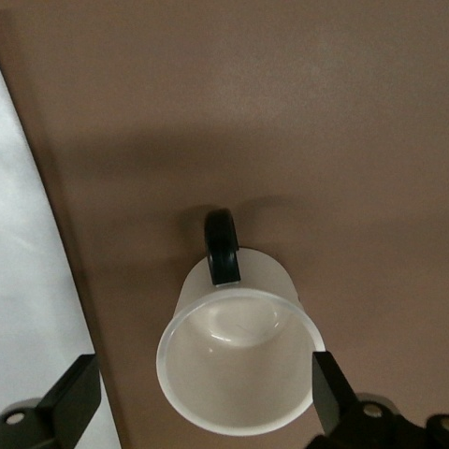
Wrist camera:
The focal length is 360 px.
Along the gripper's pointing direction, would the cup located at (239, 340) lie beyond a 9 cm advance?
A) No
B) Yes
B) Yes
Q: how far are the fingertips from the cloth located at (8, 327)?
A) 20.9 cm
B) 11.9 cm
A) 20.9 cm
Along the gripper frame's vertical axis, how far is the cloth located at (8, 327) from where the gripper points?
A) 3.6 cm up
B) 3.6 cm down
B) 3.6 cm down
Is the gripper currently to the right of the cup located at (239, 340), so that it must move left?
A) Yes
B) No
B) No
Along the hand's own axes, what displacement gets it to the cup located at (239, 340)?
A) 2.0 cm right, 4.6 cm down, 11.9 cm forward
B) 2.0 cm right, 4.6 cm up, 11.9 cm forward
A) 2.0 cm right, 4.6 cm down, 11.9 cm forward
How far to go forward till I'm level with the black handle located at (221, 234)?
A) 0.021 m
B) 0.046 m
B) 0.046 m
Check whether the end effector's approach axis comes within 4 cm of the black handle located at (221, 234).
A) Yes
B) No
B) No
